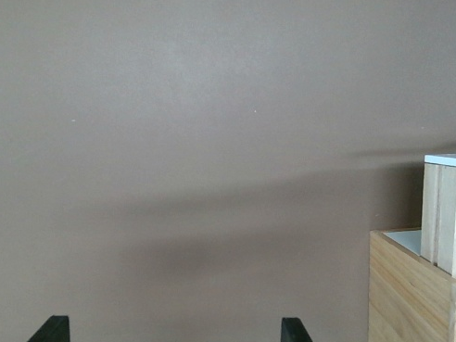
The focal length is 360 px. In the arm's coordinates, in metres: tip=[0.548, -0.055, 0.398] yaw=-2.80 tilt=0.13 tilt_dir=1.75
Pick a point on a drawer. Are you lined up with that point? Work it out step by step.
Drawer: pixel (447, 214)
Spot straight below the gripper: (197, 174)
Offset right in the image ≈ 0.289 m
Offset up in the image ≈ -0.024 m
Image right, in the arm's axes = (cos(yaw), sin(yaw)) = (cos(-2.80), sin(-2.80)) = (-0.942, -0.335)
Image up, in the arm's axes = (-sin(yaw), cos(yaw)) = (0.335, -0.942)
Move = offset right × image right + offset up × image up = 0.289 × (-0.942, -0.335) + (-0.024) × (0.335, -0.942) = (-0.280, -0.074) m
Target = tip + move = (0.548, -0.055) + (-0.280, -0.074) = (0.268, -0.129) m
Distance to move = √((-0.280)² + (-0.074)²) = 0.290 m
Lined up (within 0.02 m)? 0.290 ≥ 0.02, so no
